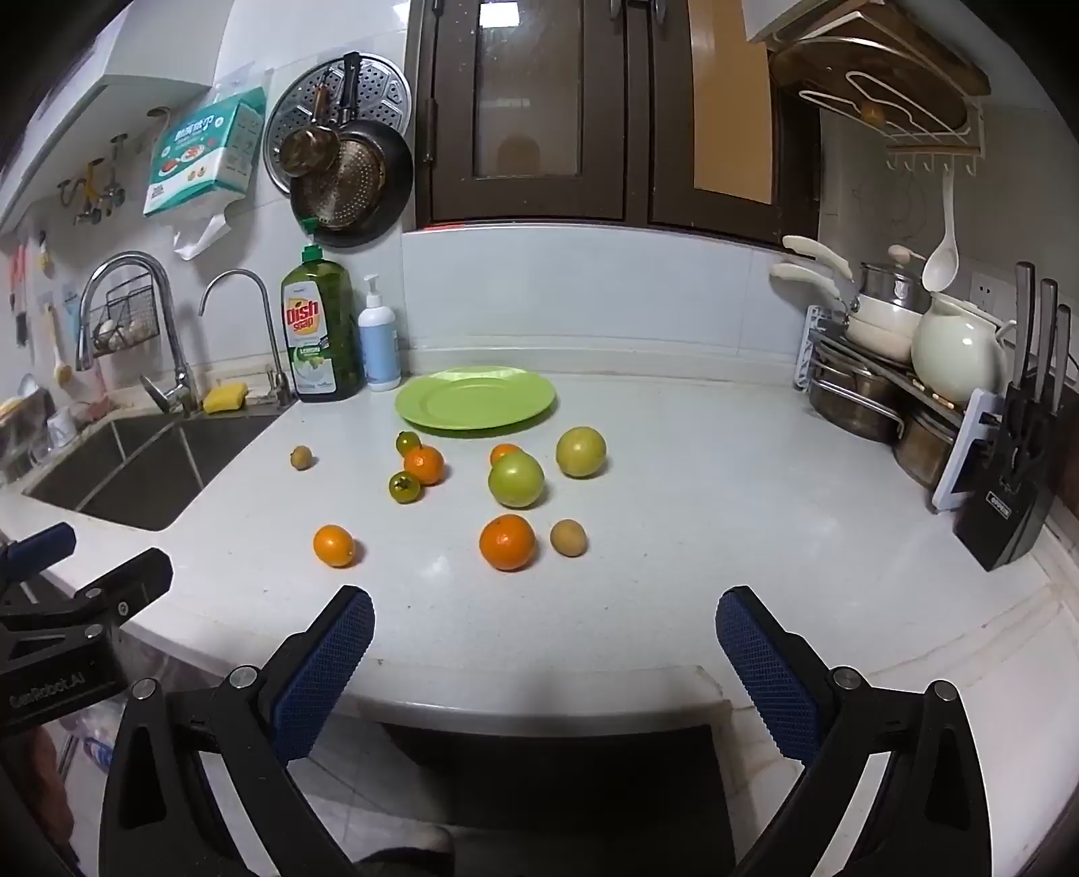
**To get to the bigger orange located at (507, 540), which way along the depth axis does the green plate located at (470, 397) move, closer to the camera or farther from it? Answer in JSON.**
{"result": "closer"}

**With the camera as the reference point, is the tan round fruit located at (567, 534) closer or farther than the green plate located at (470, 397)? Answer in JSON.**
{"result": "closer"}

**quick one: in the image, would the bigger orange located at (507, 540) go down or up to get to the green plate located at (470, 397)? Answer in JSON.**
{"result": "up"}

